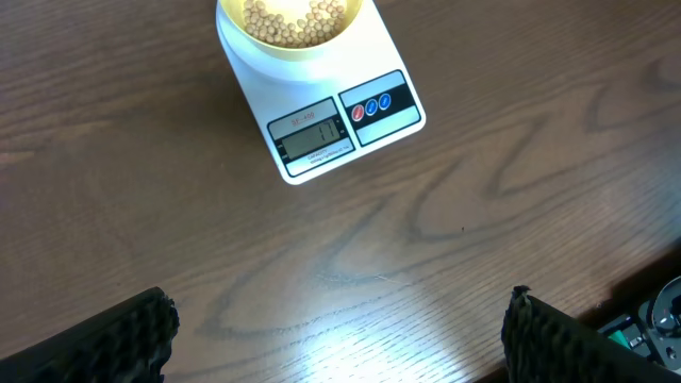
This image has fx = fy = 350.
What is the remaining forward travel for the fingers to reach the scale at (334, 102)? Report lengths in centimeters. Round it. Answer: about 26cm
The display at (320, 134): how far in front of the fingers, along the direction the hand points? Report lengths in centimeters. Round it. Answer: about 24cm
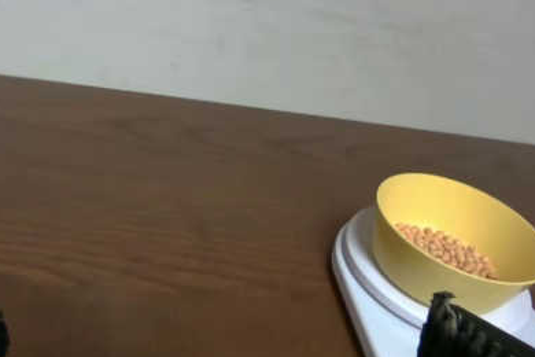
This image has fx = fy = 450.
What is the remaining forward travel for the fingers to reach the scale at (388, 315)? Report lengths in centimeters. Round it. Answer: about 16cm
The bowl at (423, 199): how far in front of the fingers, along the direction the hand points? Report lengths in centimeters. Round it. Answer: about 25cm
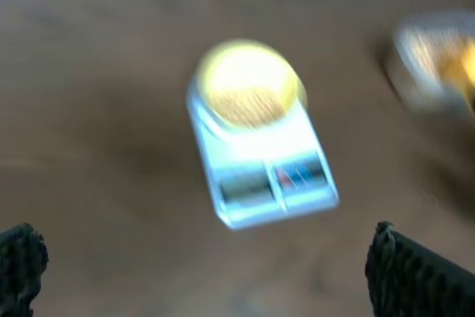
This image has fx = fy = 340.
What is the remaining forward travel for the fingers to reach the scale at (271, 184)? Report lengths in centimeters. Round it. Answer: about 28cm
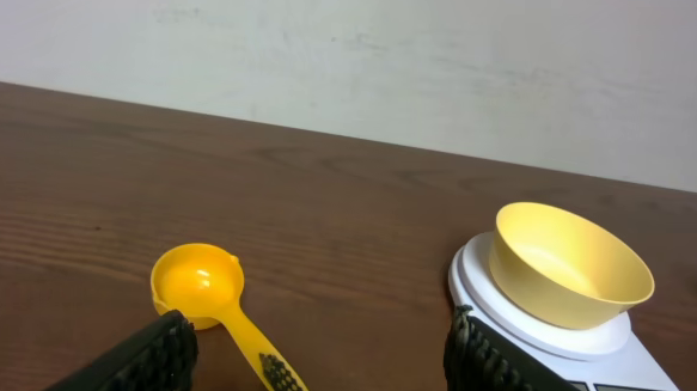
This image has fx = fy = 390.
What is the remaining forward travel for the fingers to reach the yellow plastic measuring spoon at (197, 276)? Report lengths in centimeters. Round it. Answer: about 17cm
